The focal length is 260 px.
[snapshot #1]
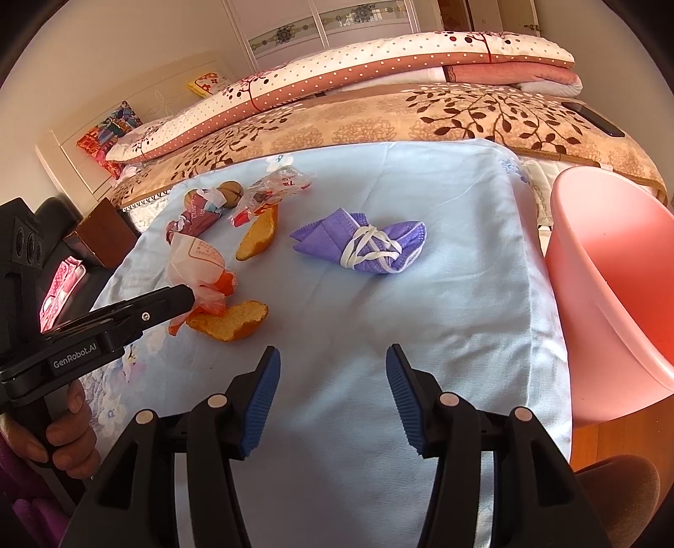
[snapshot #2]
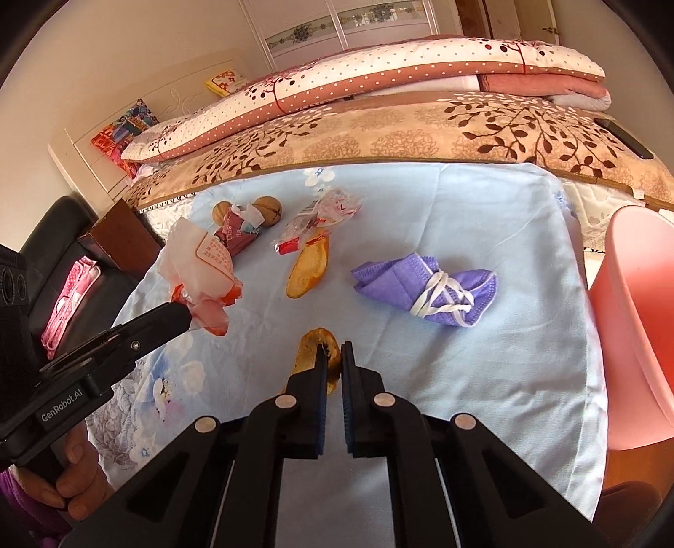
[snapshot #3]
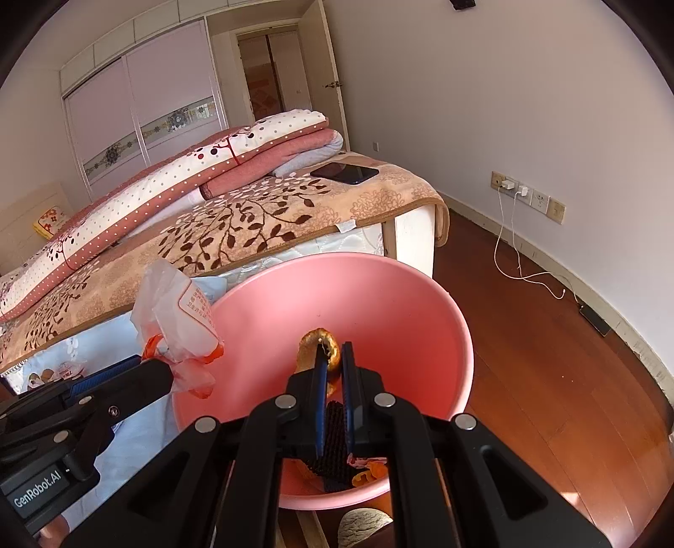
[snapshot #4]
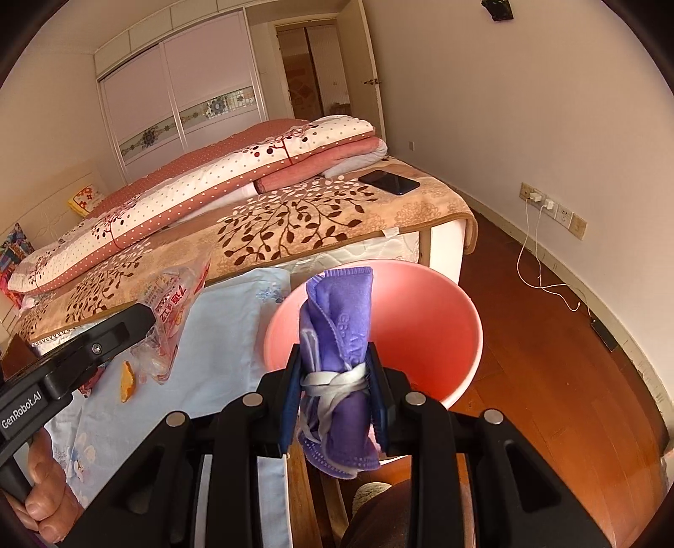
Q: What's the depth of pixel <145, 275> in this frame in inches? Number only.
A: 19.6
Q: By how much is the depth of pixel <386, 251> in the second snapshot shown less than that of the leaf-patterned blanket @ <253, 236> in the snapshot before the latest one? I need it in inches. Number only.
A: 8.0
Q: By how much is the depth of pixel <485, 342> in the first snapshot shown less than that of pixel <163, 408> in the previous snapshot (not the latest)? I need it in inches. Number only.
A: 2.0
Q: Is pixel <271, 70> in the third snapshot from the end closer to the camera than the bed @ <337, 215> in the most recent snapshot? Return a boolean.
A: False
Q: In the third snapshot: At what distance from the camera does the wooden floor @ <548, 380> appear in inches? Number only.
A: 21.0
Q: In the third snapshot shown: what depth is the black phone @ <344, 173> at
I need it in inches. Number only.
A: 19.9
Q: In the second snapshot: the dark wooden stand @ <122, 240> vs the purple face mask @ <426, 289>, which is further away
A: dark wooden stand
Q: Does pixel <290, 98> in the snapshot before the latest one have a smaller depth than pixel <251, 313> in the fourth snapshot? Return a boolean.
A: False
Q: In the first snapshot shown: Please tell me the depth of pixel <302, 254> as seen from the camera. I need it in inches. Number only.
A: 8.2
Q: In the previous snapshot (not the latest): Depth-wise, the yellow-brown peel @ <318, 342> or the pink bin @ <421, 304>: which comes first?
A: yellow-brown peel
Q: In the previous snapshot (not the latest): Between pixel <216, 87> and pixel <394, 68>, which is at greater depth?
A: pixel <216, 87>
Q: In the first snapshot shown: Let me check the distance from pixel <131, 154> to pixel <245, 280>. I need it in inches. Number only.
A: 45.7
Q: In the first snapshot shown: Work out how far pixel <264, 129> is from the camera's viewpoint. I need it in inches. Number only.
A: 18.8
